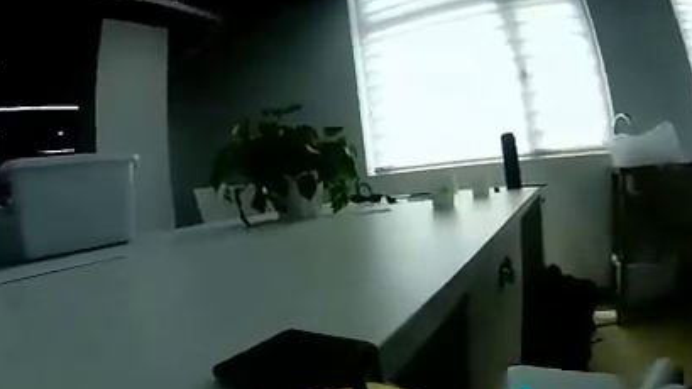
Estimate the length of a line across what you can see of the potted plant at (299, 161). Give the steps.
Actual span ≈ 41.2 cm
Edges: (212, 175), (354, 153)
Span in pixels = √((354 - 212)² + (175 - 153)²) = 144 px
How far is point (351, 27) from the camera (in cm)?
255.8
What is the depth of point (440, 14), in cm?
218.6
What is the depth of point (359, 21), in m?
2.53
